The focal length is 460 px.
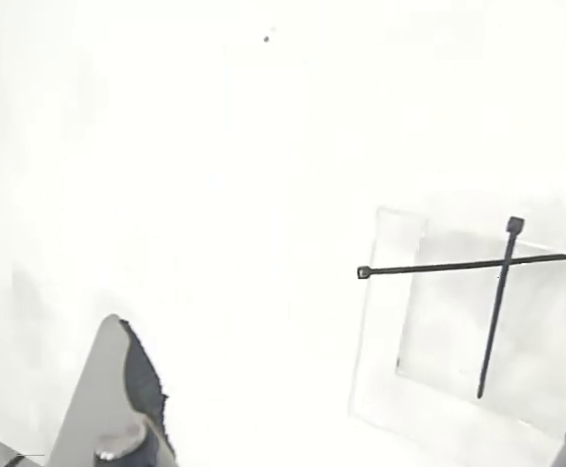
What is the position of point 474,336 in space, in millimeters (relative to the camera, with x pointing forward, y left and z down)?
(187, -86, 47)

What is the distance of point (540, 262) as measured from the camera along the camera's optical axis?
0.164m

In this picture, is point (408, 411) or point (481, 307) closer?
point (481, 307)

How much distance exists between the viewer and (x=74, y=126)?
351mm

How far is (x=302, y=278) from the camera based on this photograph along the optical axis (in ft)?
0.823

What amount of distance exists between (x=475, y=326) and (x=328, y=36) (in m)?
0.147

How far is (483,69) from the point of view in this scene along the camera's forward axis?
0.171m

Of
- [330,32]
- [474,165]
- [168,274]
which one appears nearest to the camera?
[474,165]

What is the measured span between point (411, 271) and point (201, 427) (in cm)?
22.6

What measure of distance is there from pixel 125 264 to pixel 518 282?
0.272 metres

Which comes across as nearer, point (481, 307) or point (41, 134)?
point (481, 307)

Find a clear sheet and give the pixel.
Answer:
(446, 364)

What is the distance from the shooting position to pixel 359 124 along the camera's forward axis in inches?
8.38

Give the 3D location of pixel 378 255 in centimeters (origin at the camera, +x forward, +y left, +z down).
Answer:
(21.6, -4.8, 1.1)

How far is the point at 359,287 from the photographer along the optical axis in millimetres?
227

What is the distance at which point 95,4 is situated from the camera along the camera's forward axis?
0.312 metres

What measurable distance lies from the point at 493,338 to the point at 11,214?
0.395 metres

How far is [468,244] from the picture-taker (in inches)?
7.25
